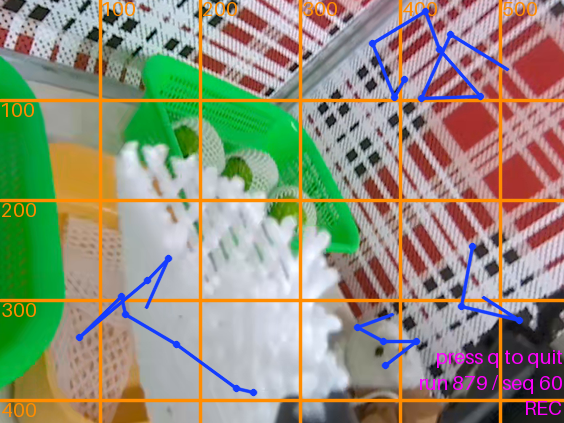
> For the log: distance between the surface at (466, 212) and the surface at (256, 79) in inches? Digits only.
17.1
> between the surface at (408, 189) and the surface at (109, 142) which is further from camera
surface at (408, 189)
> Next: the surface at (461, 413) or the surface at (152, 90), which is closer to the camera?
surface at (461, 413)
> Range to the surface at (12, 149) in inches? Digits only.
15.4
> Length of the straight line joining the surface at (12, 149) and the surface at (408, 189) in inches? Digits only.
25.2
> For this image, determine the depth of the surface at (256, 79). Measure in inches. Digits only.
35.5
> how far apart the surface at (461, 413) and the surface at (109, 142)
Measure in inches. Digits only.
20.1
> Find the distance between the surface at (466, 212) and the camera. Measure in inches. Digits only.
31.9
